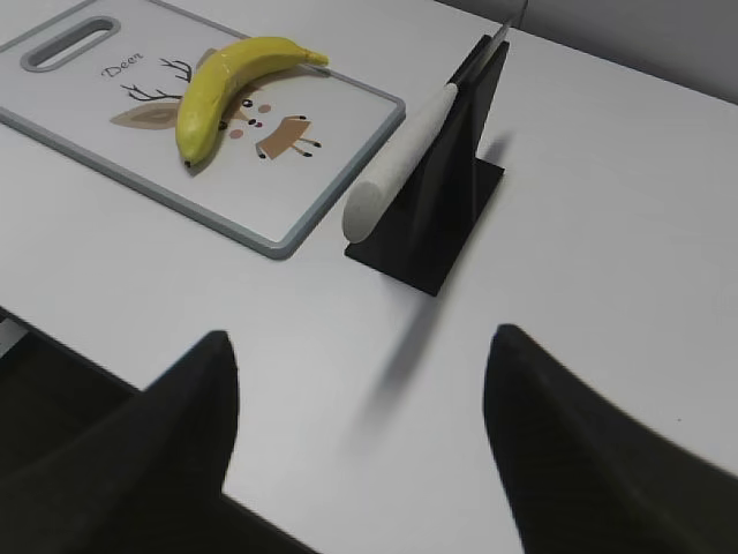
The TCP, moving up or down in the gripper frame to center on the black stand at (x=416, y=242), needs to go 8.8cm down.
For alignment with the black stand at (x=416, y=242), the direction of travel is right.
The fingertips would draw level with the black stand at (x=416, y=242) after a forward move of 27.7cm.
